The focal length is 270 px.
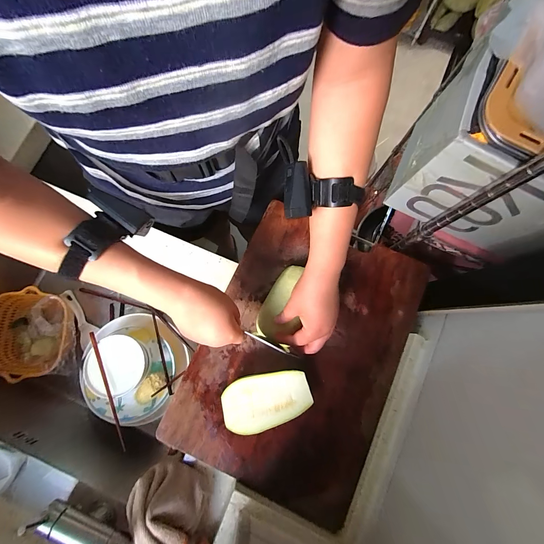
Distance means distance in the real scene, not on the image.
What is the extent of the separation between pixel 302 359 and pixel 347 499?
237mm

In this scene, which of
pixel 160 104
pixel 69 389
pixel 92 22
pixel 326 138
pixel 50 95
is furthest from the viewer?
pixel 69 389

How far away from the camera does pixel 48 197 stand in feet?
0.948

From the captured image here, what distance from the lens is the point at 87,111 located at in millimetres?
208

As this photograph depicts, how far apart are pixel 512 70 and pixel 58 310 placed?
93.5cm

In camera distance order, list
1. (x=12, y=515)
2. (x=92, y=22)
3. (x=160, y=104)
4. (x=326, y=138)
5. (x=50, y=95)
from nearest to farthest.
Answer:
(x=92, y=22) < (x=50, y=95) < (x=160, y=104) < (x=326, y=138) < (x=12, y=515)

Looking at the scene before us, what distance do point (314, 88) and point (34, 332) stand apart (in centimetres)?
84.9

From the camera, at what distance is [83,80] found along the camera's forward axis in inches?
7.22

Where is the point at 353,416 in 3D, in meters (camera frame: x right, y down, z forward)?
(0.146, 0.260, 0.485)

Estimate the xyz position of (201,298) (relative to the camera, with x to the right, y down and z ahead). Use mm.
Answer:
(-91, 35, 351)

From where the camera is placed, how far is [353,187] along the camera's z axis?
0.342 m

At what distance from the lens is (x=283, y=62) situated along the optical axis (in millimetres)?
234

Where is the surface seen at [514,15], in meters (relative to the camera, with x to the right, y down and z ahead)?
(0.257, -0.272, 0.292)

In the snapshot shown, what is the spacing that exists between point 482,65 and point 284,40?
0.274 meters

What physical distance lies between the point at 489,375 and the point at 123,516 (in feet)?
2.097

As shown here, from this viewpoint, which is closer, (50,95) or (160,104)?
(50,95)

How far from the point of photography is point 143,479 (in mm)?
461

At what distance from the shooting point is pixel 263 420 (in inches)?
17.38

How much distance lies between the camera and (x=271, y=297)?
49.3 cm

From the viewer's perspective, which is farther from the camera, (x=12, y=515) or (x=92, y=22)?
(x=12, y=515)

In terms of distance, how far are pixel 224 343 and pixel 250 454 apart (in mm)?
226

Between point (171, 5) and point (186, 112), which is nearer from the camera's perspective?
point (171, 5)

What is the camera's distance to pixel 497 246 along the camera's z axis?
43.8 cm
